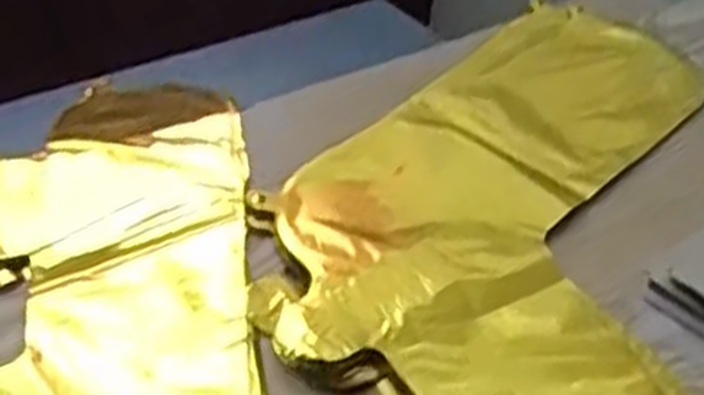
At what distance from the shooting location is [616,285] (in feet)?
1.843

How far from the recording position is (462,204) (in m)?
0.578

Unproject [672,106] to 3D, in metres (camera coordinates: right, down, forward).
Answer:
(0.216, -0.061, 0.720)

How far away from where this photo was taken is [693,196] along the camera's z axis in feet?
2.099

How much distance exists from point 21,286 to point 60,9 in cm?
71.2

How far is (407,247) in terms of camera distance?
555 mm

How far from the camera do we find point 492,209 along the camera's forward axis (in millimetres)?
582

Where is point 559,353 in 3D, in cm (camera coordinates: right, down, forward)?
(10.1, 7.6, 51.2)

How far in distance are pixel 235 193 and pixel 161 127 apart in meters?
0.088

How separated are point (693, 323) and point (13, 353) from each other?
0.334 metres

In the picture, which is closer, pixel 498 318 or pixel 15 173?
pixel 498 318

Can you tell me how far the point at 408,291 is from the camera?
1.724 feet

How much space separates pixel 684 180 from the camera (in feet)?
2.137

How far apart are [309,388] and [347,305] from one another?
0.167ft

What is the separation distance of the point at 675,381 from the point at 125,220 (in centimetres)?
28.7

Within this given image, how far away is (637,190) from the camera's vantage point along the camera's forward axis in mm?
636

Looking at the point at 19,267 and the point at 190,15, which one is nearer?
the point at 19,267

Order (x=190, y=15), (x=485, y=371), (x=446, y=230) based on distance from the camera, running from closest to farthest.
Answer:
(x=485, y=371) → (x=446, y=230) → (x=190, y=15)

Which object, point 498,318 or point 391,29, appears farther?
point 391,29

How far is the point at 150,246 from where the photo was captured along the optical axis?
1.770ft

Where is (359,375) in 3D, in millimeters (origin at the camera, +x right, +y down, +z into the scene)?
(3, 82, 481)

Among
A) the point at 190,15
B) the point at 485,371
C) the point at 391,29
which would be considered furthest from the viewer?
the point at 190,15

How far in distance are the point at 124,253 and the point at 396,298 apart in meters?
0.140
